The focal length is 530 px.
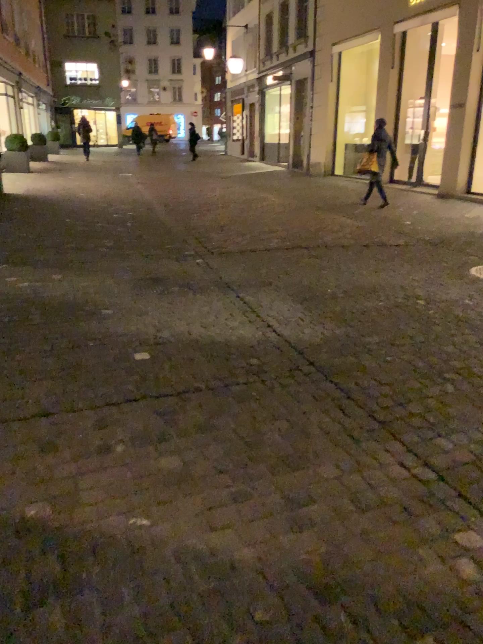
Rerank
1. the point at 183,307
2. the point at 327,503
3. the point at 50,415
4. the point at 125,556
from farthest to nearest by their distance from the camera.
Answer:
the point at 183,307 → the point at 50,415 → the point at 327,503 → the point at 125,556

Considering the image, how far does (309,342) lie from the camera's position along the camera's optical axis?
11.3ft

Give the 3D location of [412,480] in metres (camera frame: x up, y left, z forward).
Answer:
(-0.66, -0.68, 2.11)

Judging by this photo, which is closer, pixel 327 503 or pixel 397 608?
pixel 397 608

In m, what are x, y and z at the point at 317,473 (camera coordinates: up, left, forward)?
(-0.64, -0.31, 2.14)

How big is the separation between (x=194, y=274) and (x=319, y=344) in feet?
6.18

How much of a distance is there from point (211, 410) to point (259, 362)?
2.05 ft

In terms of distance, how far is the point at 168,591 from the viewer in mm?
1565

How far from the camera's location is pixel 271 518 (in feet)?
6.16

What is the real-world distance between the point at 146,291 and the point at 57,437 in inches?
87.5

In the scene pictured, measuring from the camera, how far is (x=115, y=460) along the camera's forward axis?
2.19 m

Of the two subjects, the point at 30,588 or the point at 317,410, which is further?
the point at 317,410

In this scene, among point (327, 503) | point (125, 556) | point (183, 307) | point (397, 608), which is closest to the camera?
point (397, 608)

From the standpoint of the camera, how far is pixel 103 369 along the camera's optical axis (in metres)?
3.02

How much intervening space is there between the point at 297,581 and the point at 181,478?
0.64 metres

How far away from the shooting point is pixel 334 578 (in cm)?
162

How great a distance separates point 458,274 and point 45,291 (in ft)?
11.9

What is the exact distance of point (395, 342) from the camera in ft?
11.3

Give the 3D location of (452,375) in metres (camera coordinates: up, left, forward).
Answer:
(-0.34, -1.20, 2.99)

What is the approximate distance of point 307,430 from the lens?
245cm

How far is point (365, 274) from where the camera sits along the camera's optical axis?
494cm

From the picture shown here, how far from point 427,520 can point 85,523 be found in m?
1.20

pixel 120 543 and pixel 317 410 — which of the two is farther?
pixel 317 410
